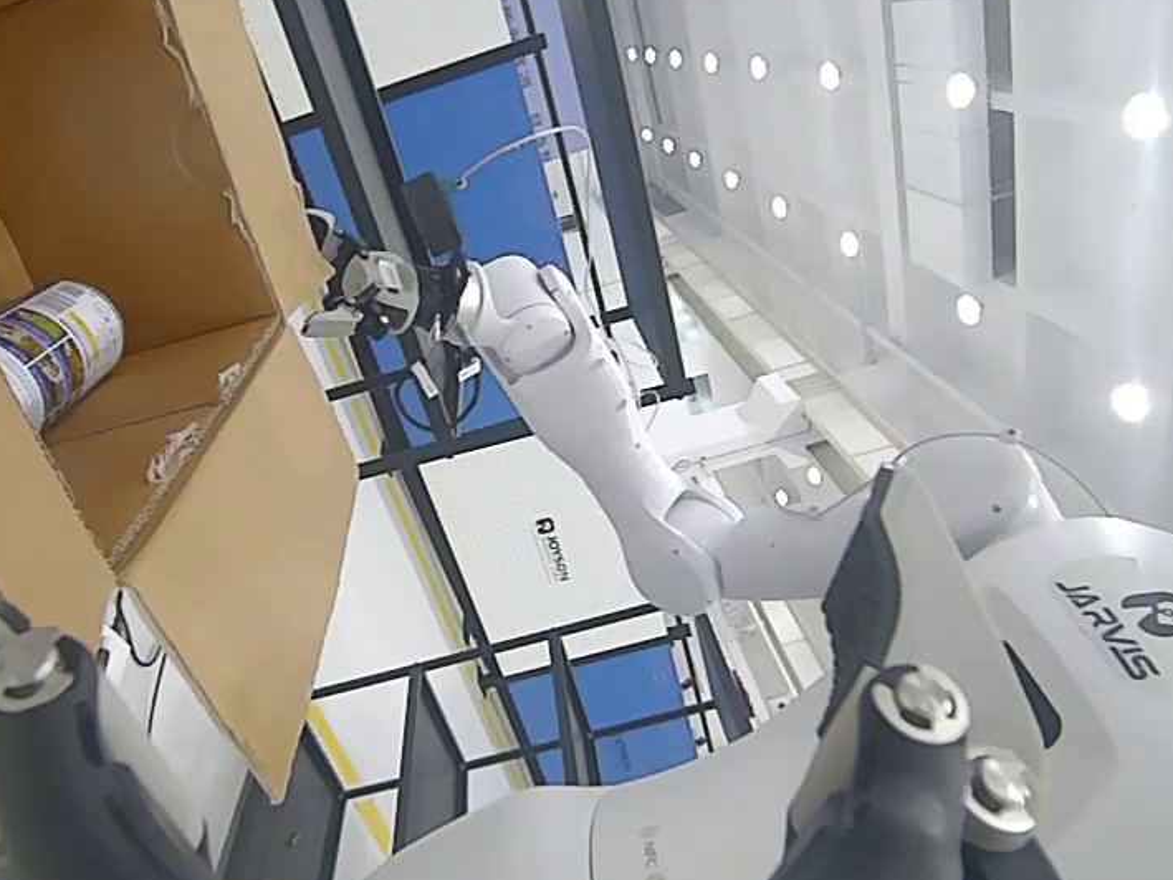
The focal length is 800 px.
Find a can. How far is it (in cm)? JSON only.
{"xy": [53, 353], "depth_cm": 41.5}
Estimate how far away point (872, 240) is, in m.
5.725
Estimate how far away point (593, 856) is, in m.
0.493
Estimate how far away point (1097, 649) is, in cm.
36.7
